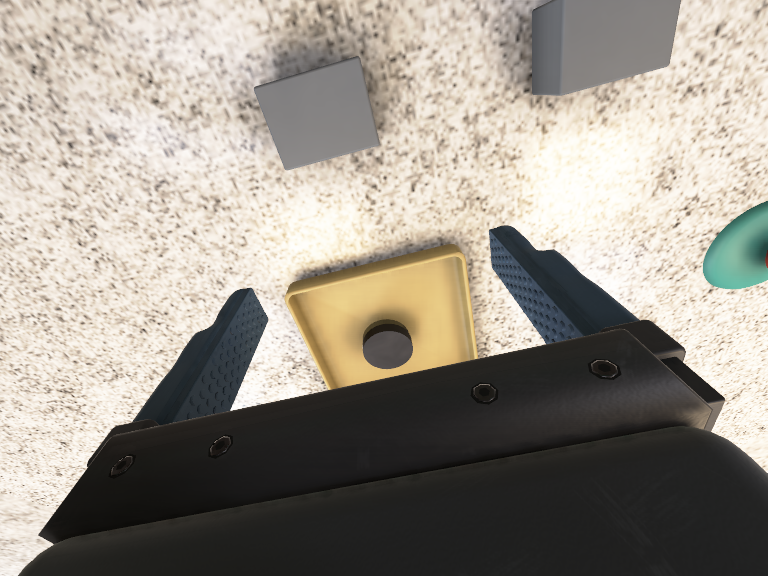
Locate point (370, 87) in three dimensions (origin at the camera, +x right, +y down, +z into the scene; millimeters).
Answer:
(-12, -172, 279)

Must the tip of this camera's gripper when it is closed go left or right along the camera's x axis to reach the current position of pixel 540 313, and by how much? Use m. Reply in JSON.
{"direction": "right", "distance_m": 0.056}

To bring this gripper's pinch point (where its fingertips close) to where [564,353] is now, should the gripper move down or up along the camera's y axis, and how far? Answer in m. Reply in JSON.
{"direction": "down", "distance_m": 0.017}

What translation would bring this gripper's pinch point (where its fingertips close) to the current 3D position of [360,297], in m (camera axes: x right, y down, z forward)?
(-0.022, 0.016, 0.232)

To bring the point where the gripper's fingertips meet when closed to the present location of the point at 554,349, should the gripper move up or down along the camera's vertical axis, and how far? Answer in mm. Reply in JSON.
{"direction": "down", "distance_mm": 17}

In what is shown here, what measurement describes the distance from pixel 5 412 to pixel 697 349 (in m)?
0.986

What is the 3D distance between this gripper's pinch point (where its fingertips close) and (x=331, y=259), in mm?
217

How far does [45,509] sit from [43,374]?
14.83 inches

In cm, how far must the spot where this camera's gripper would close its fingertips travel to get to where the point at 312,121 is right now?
16.0

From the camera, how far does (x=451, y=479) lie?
47mm

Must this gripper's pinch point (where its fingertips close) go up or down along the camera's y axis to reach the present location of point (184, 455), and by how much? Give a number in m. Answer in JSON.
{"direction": "down", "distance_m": 0.037}

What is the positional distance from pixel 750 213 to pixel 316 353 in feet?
1.675

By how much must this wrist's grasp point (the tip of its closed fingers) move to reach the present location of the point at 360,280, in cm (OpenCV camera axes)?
(-2.1, -0.3, 22.0)

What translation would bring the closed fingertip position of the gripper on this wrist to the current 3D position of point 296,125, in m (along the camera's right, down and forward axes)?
(-0.061, -0.118, 0.094)

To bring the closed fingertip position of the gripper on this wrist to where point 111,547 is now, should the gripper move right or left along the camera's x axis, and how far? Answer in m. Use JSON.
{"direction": "left", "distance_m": 0.036}

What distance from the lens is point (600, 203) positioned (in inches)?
13.51

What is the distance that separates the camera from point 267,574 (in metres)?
0.042

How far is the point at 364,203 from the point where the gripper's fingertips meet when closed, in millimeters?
196

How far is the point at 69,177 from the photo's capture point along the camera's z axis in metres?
0.304

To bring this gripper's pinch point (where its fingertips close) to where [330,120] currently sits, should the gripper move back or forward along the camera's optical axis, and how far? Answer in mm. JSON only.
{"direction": "forward", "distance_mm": 94}
